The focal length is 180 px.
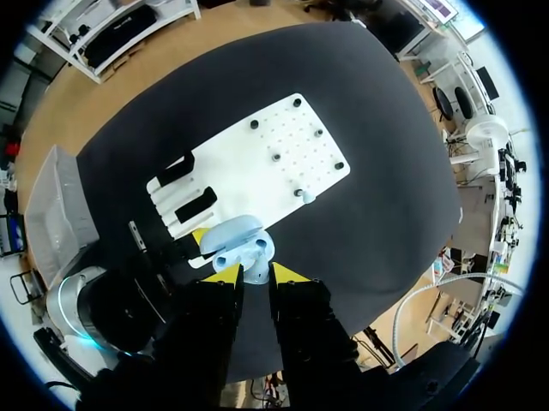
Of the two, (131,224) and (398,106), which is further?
(398,106)

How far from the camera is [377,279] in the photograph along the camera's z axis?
0.918 feet

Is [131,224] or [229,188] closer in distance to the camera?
[131,224]

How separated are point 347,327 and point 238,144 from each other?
41.1cm

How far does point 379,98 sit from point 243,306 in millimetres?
479

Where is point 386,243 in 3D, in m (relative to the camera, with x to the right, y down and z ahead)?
(0.233, 0.083, 0.279)

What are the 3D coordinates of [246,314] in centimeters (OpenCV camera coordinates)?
(-2.9, 19.8, 26.7)

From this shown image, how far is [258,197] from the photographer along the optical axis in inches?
10.30

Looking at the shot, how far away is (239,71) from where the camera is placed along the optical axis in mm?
262

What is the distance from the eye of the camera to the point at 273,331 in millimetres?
270

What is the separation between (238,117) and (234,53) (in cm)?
15.4

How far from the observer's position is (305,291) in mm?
81

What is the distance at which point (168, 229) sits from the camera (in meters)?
0.25

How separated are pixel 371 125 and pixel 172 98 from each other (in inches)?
14.33

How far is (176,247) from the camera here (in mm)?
139

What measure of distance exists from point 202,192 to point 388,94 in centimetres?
42.7

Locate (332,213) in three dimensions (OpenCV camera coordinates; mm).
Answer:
(109, 22, 272)

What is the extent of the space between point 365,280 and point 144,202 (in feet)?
1.37

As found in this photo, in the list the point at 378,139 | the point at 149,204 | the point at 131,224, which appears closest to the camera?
the point at 131,224

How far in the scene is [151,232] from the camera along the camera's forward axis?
0.26m

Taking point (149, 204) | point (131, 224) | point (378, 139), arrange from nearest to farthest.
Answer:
point (131, 224), point (149, 204), point (378, 139)

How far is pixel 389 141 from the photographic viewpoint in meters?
0.28

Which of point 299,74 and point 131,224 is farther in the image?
point 299,74
